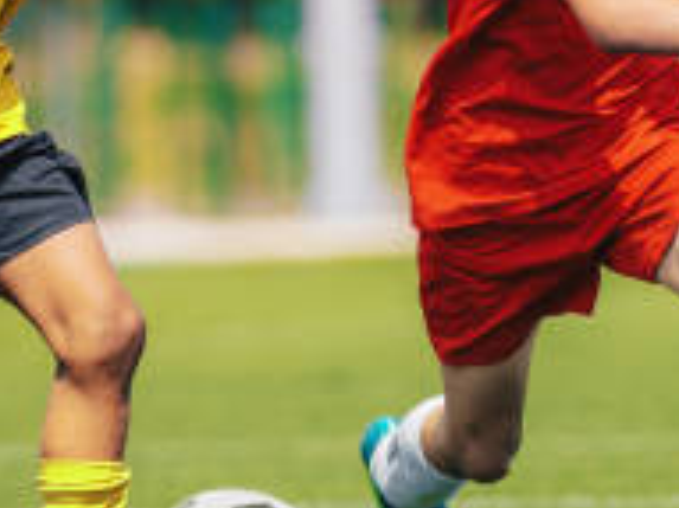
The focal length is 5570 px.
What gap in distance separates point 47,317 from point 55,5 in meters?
49.4

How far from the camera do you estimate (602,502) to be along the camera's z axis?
15555 mm

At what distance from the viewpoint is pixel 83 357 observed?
10476 mm

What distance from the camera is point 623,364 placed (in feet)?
86.5

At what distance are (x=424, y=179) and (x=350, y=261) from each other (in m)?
39.2

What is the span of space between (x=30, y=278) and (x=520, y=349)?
105 cm

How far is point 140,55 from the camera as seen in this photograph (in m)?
61.6

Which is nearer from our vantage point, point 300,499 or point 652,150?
point 652,150

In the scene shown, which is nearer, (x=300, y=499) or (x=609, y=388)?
(x=300, y=499)

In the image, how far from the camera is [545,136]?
10.5m

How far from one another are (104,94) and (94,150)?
0.75m

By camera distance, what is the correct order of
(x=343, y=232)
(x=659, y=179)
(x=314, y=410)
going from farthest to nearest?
(x=343, y=232) → (x=314, y=410) → (x=659, y=179)

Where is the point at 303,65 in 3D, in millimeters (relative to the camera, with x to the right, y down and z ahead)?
(-411, -2180, 64473)

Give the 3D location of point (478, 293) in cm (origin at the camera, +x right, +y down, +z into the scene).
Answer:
(27, 8, 1080)

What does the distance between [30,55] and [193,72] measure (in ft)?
17.3

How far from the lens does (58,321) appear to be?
10532mm

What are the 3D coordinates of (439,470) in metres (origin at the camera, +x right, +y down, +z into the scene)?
(0.20, 0.44, 11.42)

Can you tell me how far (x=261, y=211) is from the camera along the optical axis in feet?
211

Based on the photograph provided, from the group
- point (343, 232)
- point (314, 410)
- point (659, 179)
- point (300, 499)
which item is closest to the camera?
point (659, 179)

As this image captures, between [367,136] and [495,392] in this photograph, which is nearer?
[495,392]

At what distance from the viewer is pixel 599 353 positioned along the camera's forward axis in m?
27.9

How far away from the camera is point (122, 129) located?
198 ft

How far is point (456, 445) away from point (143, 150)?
50.7 meters
